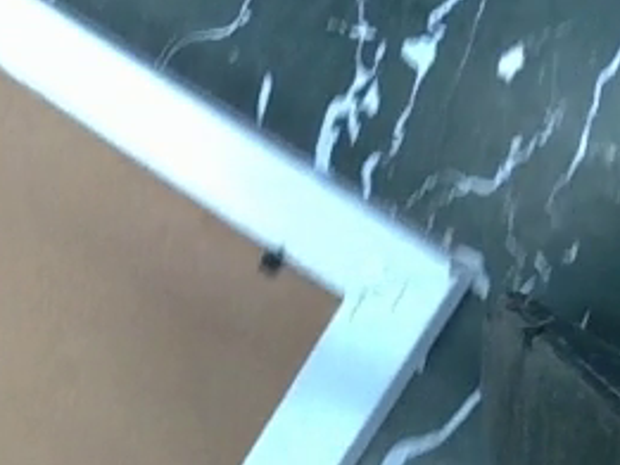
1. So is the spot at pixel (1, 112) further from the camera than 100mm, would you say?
yes
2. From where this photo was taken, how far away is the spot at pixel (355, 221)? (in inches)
8.8in
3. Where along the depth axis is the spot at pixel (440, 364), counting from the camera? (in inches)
9.4in
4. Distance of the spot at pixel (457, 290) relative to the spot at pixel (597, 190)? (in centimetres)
3.8cm
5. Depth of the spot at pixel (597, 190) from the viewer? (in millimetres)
229mm
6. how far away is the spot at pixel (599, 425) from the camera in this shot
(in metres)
0.099m
